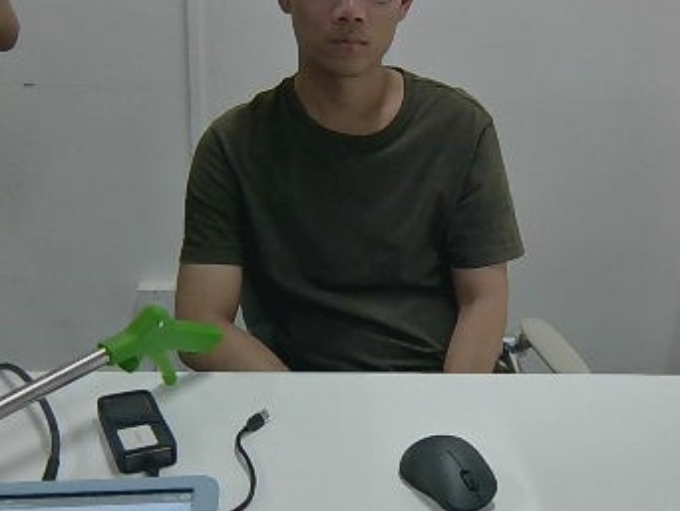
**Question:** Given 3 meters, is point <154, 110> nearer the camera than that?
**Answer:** yes

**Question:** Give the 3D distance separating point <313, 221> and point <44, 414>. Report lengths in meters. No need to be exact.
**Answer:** 0.5

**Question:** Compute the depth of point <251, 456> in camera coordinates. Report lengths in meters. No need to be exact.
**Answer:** 0.9

